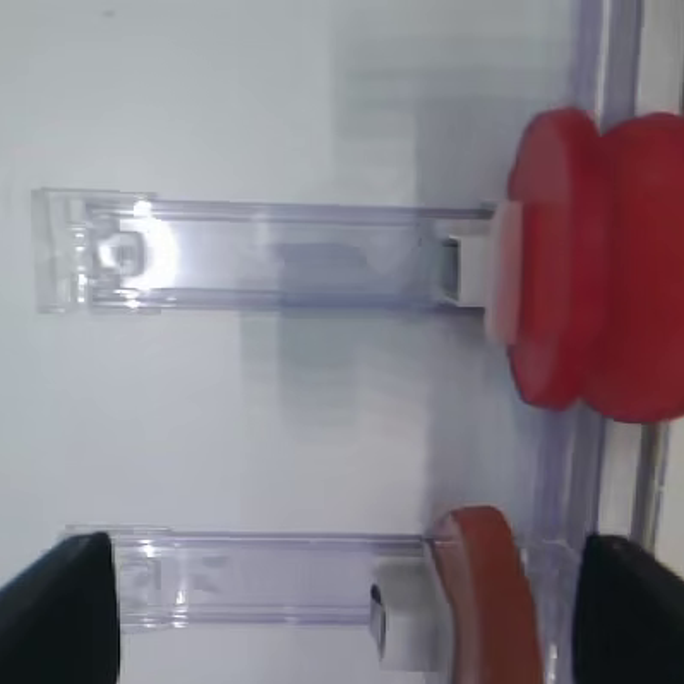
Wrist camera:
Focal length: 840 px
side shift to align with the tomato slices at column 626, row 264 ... 3 in right
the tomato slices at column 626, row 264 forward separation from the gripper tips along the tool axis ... 4 in
